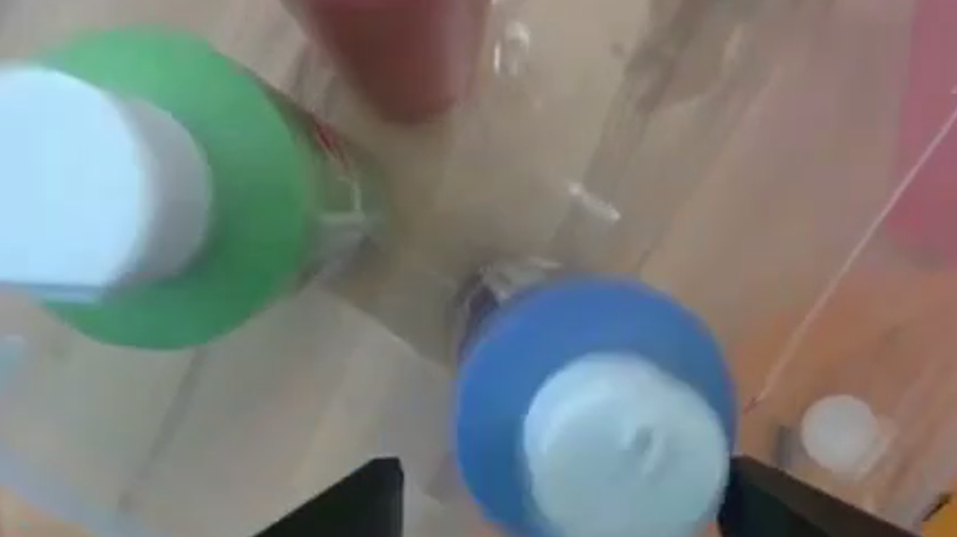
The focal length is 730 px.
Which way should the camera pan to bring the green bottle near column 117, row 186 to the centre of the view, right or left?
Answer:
left
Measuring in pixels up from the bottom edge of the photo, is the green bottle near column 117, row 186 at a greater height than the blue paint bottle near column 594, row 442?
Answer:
yes
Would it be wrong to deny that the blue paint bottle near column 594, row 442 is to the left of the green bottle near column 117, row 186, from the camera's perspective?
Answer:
no
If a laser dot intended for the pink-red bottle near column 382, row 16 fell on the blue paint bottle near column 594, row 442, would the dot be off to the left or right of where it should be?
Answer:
right
